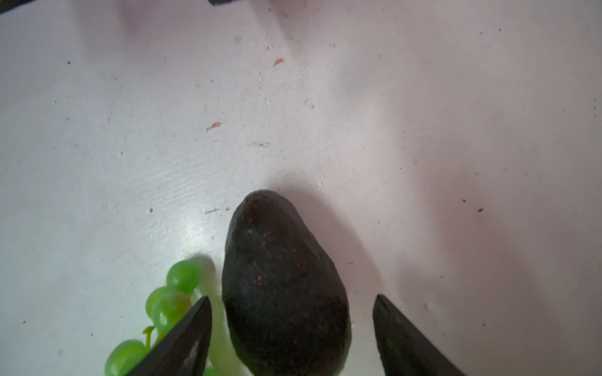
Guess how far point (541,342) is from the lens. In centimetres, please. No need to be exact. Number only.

12

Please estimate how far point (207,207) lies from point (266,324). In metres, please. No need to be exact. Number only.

0.08

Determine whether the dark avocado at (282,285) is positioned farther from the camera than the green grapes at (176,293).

nope

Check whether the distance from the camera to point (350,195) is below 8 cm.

nope

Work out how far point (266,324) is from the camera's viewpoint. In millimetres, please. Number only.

83

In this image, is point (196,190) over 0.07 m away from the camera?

yep

